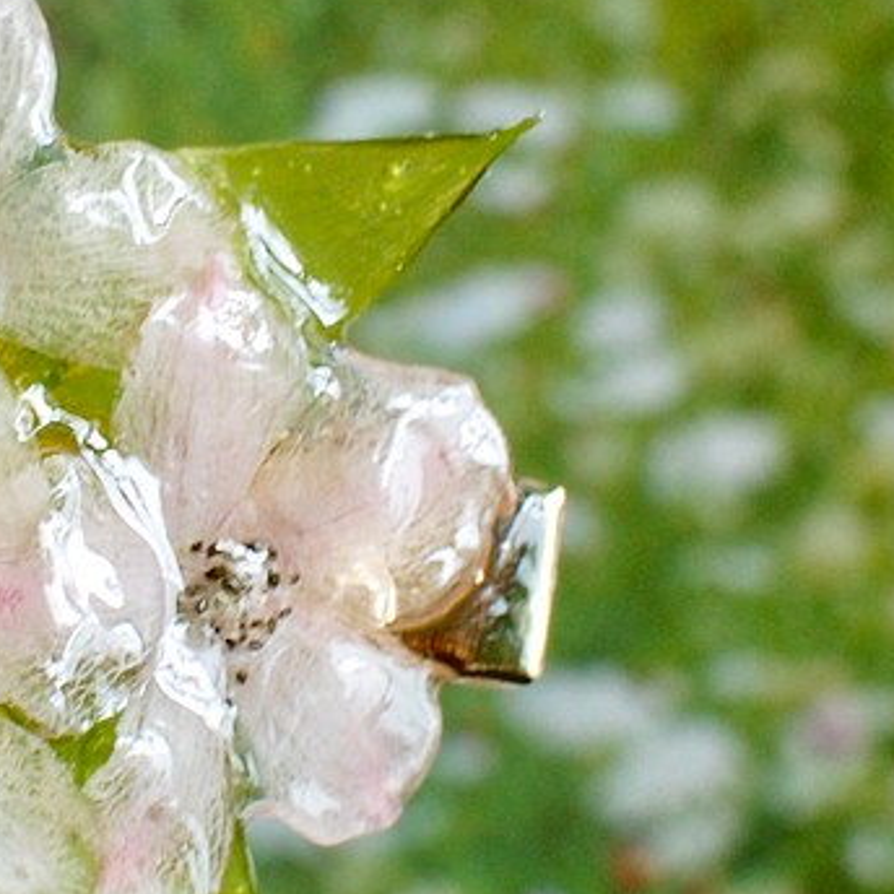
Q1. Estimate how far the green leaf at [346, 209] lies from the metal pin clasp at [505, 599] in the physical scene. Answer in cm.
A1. Approximately 2.0 cm.

